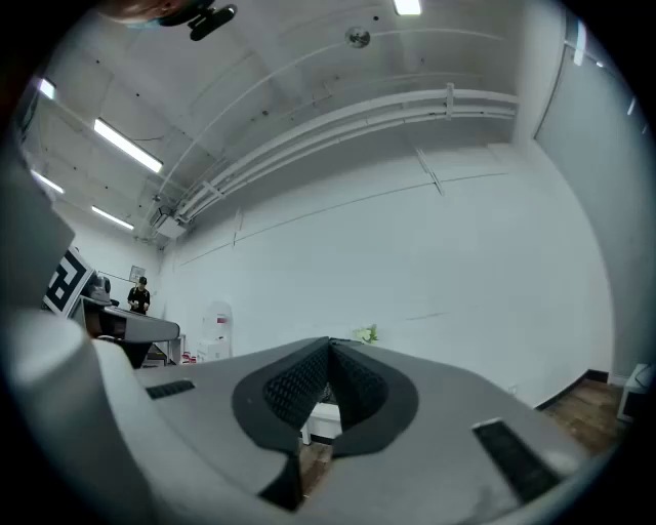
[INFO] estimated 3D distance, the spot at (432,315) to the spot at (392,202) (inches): 38.9
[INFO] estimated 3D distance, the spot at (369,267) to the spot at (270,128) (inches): 92.9
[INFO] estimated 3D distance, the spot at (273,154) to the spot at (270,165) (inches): 6.2
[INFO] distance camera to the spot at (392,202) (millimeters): 1301
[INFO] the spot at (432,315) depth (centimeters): 91.5
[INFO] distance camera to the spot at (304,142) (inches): 54.3
